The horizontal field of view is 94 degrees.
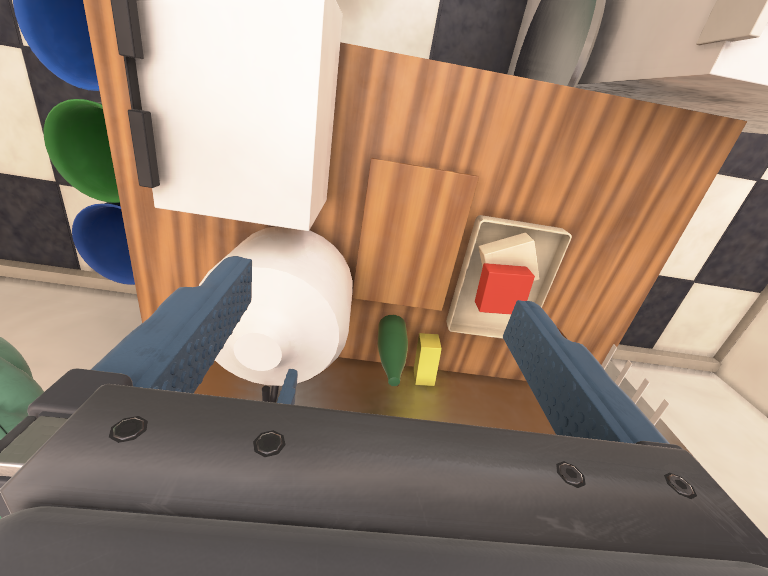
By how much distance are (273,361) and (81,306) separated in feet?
5.081

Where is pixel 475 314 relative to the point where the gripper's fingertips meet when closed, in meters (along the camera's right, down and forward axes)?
(0.224, 0.060, 0.723)

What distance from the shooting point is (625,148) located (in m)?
0.704

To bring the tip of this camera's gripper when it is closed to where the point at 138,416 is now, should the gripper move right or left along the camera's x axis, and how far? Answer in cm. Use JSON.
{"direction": "left", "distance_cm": 3.9}

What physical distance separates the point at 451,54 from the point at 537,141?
0.866 m

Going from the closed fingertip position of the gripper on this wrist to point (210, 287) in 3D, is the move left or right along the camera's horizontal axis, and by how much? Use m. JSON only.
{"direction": "left", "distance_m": 0.057}

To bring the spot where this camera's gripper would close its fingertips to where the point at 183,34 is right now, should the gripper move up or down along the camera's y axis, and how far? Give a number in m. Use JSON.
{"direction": "up", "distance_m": 0.326}

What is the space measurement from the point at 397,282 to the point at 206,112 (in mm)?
491

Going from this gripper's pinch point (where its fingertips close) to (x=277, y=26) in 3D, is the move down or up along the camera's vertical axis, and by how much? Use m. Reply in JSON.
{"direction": "up", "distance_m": 0.334}

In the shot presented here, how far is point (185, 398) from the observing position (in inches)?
2.38

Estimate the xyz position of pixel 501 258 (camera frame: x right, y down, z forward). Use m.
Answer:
(0.235, -0.059, 0.715)

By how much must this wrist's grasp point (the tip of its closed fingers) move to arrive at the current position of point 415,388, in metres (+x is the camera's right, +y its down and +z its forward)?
(0.079, 0.249, 0.750)

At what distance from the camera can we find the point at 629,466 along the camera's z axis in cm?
6.5

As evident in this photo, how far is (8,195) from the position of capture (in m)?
1.577

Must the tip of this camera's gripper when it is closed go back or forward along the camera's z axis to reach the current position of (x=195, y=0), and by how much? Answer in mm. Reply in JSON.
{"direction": "forward", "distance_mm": 284}

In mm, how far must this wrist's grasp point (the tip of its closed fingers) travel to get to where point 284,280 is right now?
477

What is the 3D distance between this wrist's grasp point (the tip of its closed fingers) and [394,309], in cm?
72.5

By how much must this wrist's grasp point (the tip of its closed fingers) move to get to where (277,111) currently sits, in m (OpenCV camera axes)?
(-0.148, -0.249, 0.341)

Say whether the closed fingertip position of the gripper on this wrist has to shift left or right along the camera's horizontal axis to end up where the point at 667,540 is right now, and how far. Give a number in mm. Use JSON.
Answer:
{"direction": "right", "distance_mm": 42}

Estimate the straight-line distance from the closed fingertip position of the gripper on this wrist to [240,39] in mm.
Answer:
478
